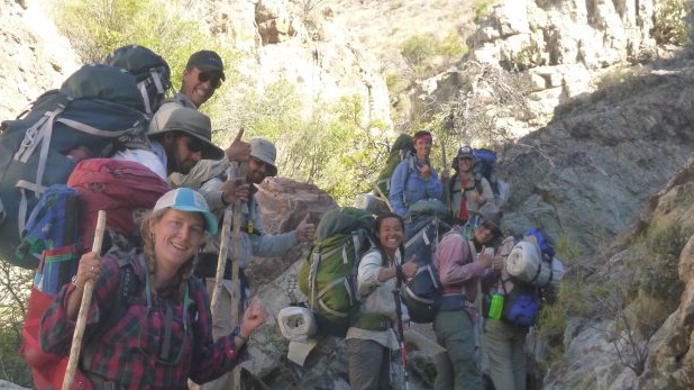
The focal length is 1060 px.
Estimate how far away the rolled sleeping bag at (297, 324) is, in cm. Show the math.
Edges: (277, 324), (317, 324)
Real size ≈ 29.0 cm
Size in the image = 317 - 277 = 40 px
Distance from the camera = focal length * real size / size in the image = 1060 * 29.0 / 40 = 768.5 cm
